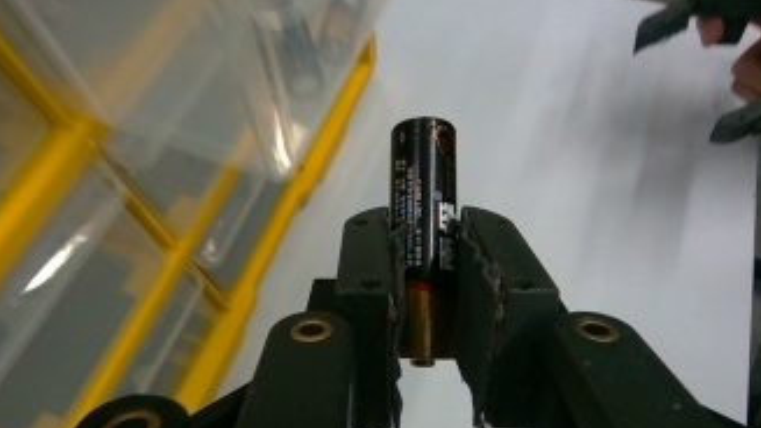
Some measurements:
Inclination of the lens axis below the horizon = 61 deg
